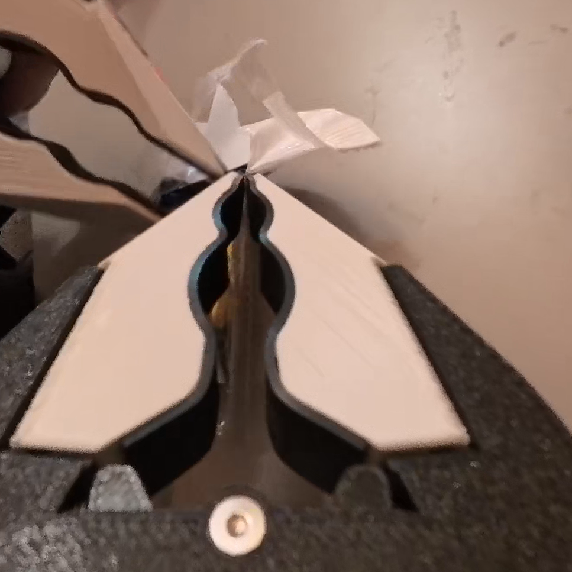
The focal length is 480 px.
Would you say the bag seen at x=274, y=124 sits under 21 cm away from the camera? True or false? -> True.
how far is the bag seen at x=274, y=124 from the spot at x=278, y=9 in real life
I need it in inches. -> 6.4 in.
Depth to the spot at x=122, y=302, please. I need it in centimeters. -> 8.6 cm.
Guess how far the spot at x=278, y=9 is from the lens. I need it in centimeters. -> 26.8 cm.
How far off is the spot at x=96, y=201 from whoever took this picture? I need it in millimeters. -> 136 mm.
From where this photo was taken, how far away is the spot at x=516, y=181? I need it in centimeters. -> 17.0 cm.
